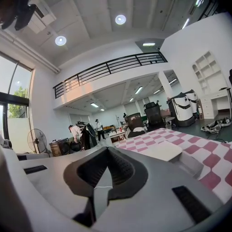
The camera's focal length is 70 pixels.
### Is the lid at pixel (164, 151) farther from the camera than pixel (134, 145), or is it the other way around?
pixel (134, 145)

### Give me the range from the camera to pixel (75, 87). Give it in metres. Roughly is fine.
~2.74 metres

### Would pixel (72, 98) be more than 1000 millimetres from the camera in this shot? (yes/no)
yes

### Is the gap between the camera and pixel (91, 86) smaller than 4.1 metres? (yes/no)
yes

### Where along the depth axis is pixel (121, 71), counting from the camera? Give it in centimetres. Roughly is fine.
~263 centimetres

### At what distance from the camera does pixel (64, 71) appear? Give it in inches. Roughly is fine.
~114 inches

